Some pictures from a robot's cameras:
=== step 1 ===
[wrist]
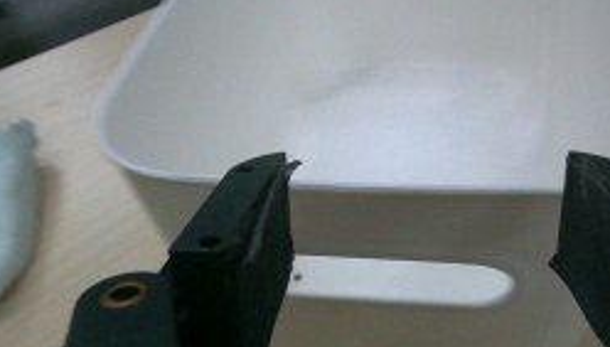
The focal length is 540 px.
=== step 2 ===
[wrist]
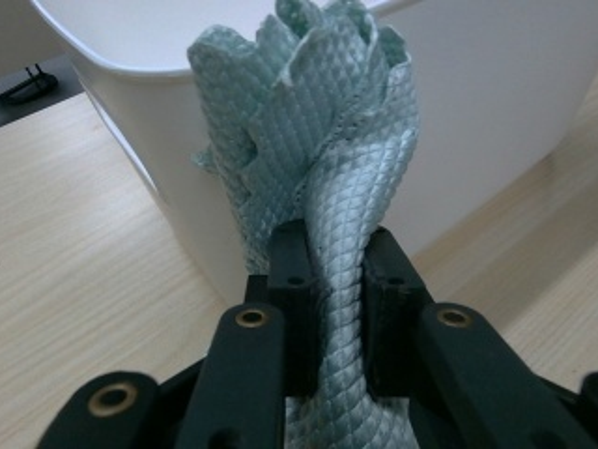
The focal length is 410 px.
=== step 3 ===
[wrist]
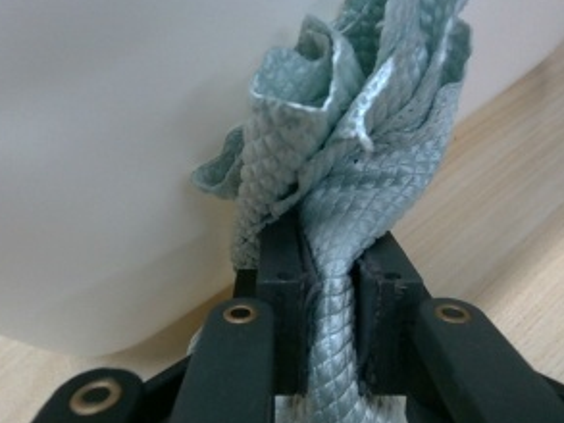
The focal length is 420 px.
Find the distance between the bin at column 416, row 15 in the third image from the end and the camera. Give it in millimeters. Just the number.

375

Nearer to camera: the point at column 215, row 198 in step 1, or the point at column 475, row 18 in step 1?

point at column 215, row 198 in step 1

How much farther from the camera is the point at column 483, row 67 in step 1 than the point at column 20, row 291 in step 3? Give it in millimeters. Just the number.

272

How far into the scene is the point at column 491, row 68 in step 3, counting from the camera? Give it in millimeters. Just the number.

164

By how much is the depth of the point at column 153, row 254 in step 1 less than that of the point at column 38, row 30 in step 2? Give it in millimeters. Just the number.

996

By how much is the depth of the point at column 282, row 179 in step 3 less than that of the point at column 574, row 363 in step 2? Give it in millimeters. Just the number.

93

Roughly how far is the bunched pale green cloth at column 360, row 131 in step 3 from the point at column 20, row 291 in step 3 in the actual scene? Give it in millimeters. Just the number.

93

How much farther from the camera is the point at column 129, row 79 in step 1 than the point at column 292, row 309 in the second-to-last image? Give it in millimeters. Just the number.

142

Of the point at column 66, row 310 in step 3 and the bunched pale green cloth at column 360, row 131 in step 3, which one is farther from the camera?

point at column 66, row 310 in step 3

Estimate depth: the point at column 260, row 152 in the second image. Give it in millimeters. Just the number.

90

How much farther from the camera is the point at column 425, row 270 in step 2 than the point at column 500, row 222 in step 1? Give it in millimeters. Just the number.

74

